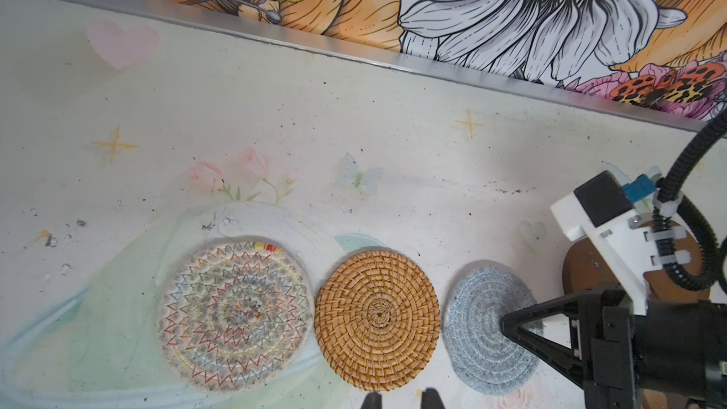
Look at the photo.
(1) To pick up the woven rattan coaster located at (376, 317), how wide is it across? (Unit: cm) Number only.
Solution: 11
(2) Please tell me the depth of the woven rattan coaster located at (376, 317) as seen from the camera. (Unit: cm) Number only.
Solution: 26
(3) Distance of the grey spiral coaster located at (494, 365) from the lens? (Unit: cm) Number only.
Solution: 28
